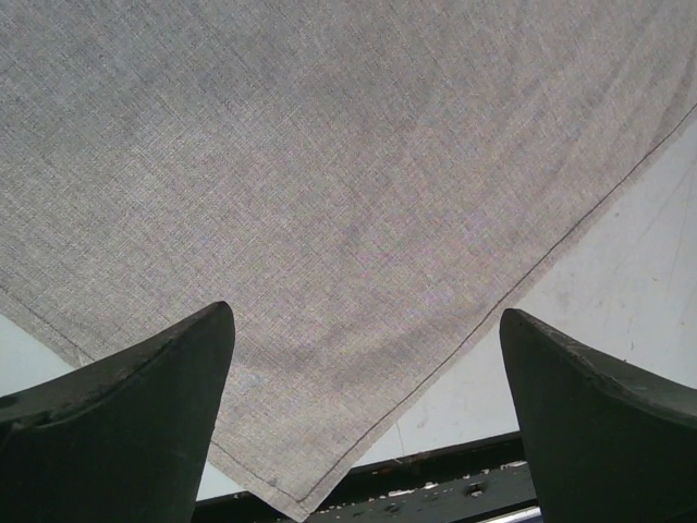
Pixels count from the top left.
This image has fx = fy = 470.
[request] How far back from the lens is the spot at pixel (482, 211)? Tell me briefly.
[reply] The estimated depth of the spot at pixel (482, 211) from the camera is 0.295 m.
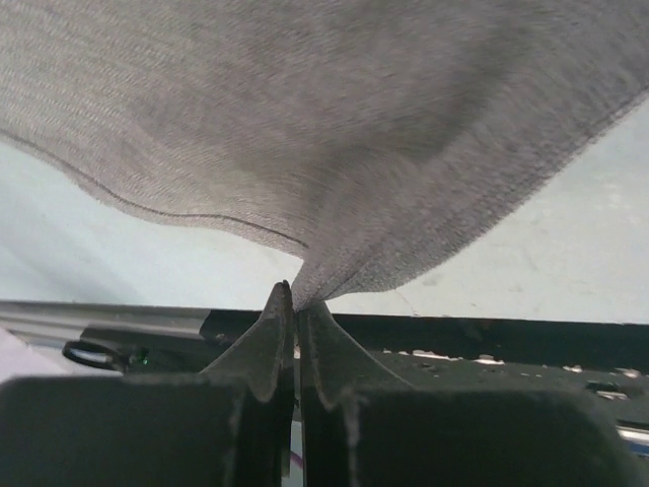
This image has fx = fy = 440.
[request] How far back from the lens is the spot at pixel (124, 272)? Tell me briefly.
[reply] The estimated depth of the spot at pixel (124, 272) from the camera is 0.254 m.
